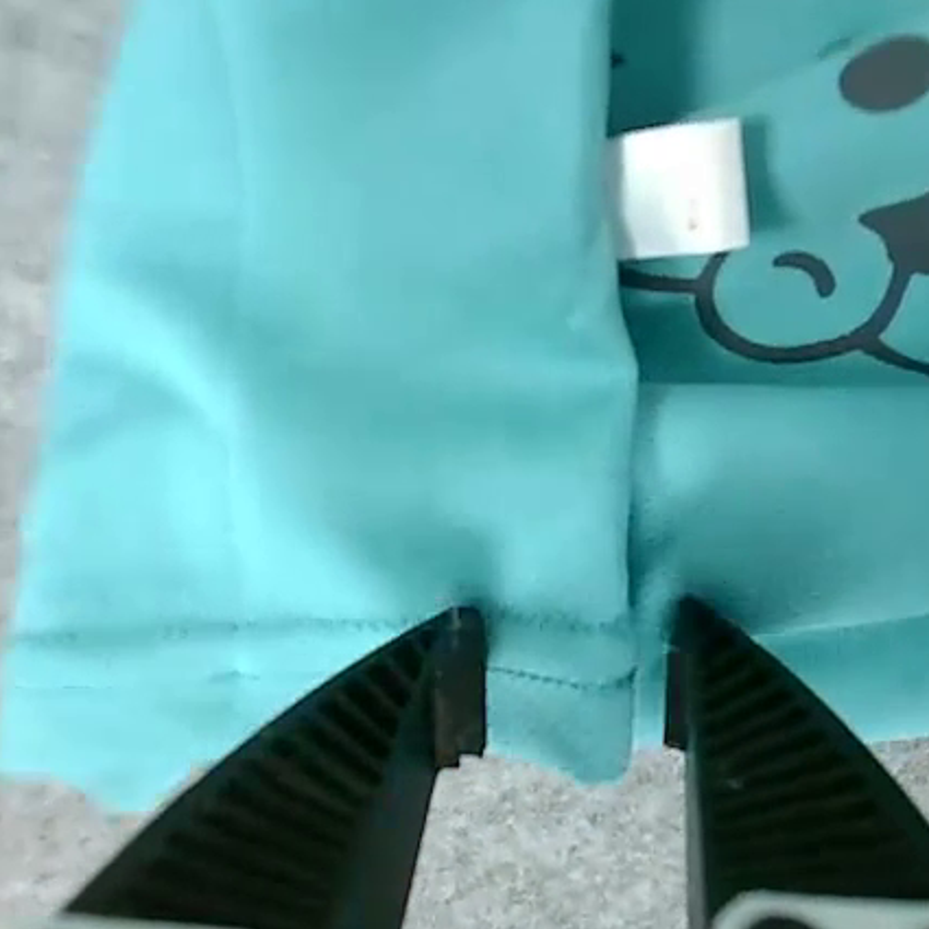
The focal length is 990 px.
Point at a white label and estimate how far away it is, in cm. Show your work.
Position in the image: (678, 189)
Opposite edges: (671, 124), (685, 255)
Span in the image = sqrt((685 - 671)^2 + (255 - 124)^2) = 132 px
Real span: about 1.5 cm
Depth = focal length * real span / span in the image = 990 * 1.5 / 132 = 11.2 cm
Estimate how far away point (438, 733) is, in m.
0.116
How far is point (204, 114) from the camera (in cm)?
11.7
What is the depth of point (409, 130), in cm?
11.5
